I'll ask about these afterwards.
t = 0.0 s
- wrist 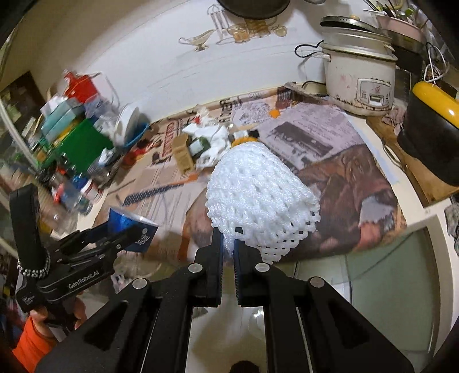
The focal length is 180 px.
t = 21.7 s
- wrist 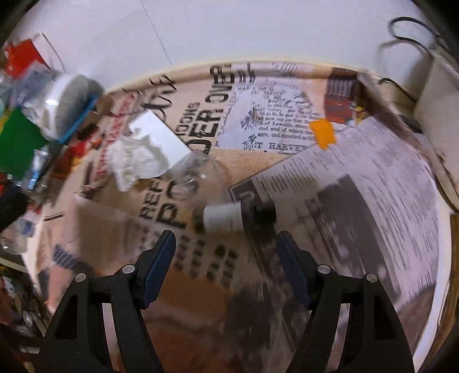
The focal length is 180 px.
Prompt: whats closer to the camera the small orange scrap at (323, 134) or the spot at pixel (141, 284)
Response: the spot at pixel (141, 284)

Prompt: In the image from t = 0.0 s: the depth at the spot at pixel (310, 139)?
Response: ~370 millimeters

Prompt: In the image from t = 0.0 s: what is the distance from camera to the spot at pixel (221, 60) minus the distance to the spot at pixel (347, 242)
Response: ~287 millimeters

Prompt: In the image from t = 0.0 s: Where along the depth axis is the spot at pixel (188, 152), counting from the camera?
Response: ~412 millimeters

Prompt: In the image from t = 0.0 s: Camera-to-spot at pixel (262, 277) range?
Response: ~72 millimeters

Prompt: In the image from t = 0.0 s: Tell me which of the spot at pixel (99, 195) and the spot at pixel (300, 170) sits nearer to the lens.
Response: the spot at pixel (300, 170)

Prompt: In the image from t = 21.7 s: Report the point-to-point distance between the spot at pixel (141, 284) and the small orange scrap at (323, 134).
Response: ~245 millimeters

